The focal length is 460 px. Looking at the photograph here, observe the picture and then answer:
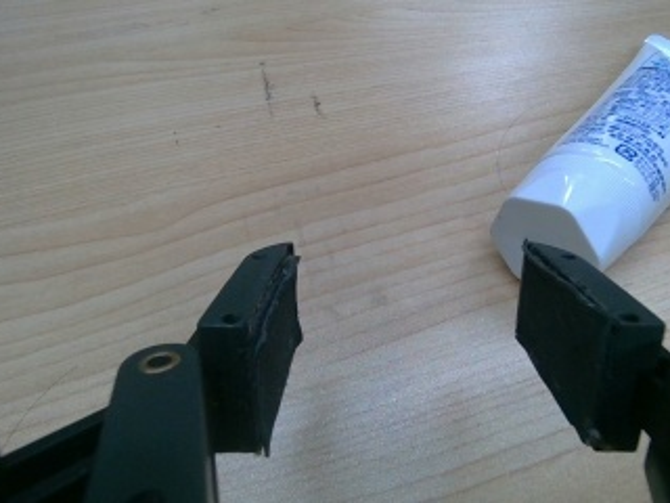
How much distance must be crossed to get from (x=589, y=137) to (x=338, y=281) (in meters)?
0.095

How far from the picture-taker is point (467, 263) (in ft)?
0.527

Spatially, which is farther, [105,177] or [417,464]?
[105,177]

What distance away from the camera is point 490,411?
0.133 m

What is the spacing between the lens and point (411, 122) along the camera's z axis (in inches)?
7.88

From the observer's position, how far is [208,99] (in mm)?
216

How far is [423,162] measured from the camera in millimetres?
187

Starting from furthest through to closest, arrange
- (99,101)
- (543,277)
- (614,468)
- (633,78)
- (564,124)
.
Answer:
(99,101) → (564,124) → (633,78) → (614,468) → (543,277)

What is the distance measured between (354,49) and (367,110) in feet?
0.150

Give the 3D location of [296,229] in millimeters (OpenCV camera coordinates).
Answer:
(-14, -8, 174)

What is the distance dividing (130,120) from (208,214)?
2.76 inches

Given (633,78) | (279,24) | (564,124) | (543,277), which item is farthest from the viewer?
(279,24)

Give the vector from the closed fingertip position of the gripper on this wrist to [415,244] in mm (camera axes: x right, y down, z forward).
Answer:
(13, -10, 53)

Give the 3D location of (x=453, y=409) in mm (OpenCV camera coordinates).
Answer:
(36, 47, 134)

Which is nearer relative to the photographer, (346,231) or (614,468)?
(614,468)

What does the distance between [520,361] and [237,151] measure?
138 millimetres

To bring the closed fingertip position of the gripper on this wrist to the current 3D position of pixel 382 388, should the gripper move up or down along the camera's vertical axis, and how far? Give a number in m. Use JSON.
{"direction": "down", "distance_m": 0.035}

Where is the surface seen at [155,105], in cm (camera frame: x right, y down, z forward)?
(-8.3, -6.8, 21.6)

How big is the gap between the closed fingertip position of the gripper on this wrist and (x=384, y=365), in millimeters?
42

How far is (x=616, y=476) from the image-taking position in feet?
0.397

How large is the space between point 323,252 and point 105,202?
0.092 metres

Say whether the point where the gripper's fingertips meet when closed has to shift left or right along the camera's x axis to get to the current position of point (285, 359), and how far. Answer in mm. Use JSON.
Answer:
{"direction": "left", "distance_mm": 26}

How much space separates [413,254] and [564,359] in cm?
8.5

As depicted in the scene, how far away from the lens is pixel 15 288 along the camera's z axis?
169 mm

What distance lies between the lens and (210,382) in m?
0.073

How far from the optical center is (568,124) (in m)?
0.194

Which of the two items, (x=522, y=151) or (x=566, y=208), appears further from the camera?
(x=522, y=151)
